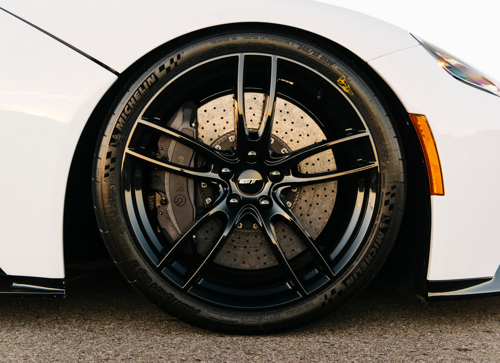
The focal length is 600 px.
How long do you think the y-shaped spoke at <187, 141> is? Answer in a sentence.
The estimate for the length of the y-shaped spoke at <187, 141> is 0.2 m.
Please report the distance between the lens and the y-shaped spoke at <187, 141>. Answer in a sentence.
Measured from the camera, the y-shaped spoke at <187, 141> is 1.3 m away.
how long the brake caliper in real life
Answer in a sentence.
Measured end to end, the brake caliper is approximately 0.3 m.
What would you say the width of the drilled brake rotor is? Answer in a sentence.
In reality, the drilled brake rotor is 0.4 m wide.
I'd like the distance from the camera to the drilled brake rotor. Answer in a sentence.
The camera sees the drilled brake rotor at a depth of 1.4 m.
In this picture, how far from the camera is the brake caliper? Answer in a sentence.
The brake caliper sits 1.4 m from the camera.
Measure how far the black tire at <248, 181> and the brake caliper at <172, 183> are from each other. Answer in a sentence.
The segment joining the black tire at <248, 181> and the brake caliper at <172, 183> has a length of 0.2 m.
